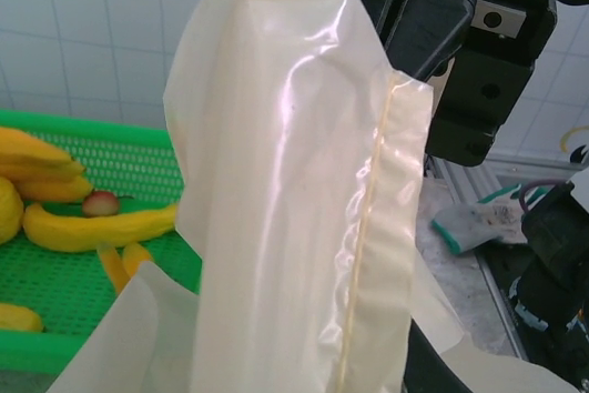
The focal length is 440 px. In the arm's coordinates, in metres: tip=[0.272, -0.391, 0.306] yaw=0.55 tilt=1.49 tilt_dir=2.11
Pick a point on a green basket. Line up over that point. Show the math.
Green basket: at (130, 161)
Where the gripper would land: (330, 299)
Error right in the picture ≈ -0.194 m
Error up in the picture ≈ 0.340 m
Picture right, in the arm's axes = (cos(yaw), sin(yaw)) = (cos(0.55), sin(0.55)) = (0.853, 0.523)
Picture up, in the arm's axes = (-sin(yaw), cos(yaw)) = (-0.523, 0.853)
Move = error right · picture right + error up · picture up = -0.194 · (0.853, 0.523) + 0.340 · (-0.523, 0.853) = (-0.343, 0.189) m
Target = tip + move = (0.272, -0.391) + (-0.343, 0.189) = (-0.071, -0.202) m
Distance to move = √((-0.343)² + 0.189²) = 0.392 m
Already lined up (within 0.02 m)? 0.392 ≥ 0.02, so no
